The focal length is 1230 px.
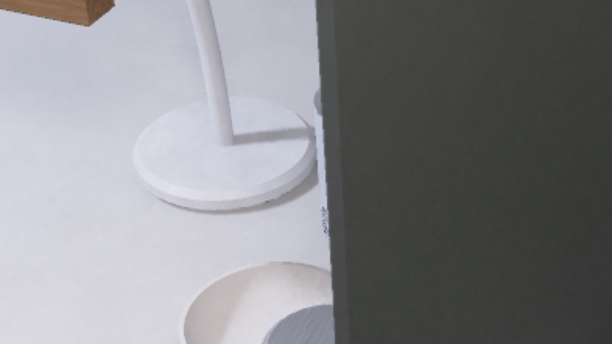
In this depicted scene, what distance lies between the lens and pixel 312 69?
1058 mm

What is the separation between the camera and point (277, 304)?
0.799 meters

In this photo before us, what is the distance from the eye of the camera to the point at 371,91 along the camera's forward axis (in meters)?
0.395

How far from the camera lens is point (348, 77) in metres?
0.385

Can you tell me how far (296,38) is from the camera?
1103mm
